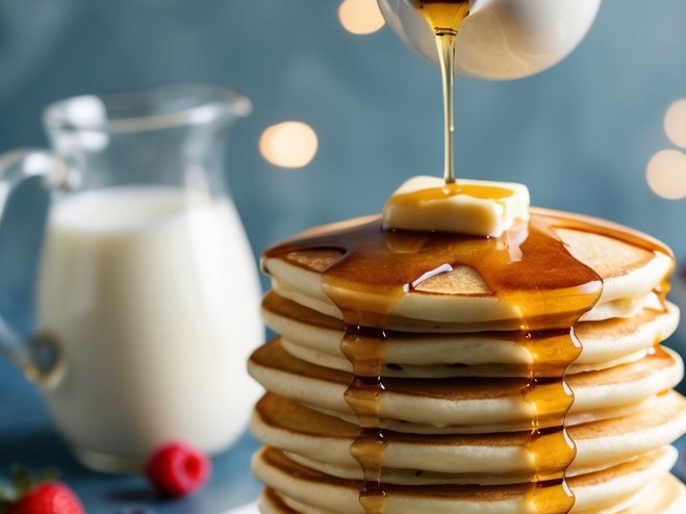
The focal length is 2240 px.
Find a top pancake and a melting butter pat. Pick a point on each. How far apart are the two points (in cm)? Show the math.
Top pancake: pixel (468, 274), depth ≈ 61.7 cm
Melting butter pat: pixel (457, 206), depth ≈ 63.8 cm
Difference across the image ≈ 2.0 cm
Depth difference = 63.8 - 61.7 = 2.1 cm
Total distance = sqrt(difference across the image^2 + depth difference^2) = sqrt(2.0^2 + 2.1^2) = 2.9 cm
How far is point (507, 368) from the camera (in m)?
0.609
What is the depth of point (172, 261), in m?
0.836
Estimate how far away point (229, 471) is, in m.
0.865
